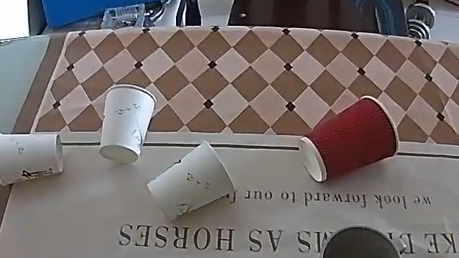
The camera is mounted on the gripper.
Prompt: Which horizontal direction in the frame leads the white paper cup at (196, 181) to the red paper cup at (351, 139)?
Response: right

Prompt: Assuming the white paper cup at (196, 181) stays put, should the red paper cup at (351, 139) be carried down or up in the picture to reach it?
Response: down

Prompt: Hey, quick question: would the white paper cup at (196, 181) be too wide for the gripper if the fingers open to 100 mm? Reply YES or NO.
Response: NO

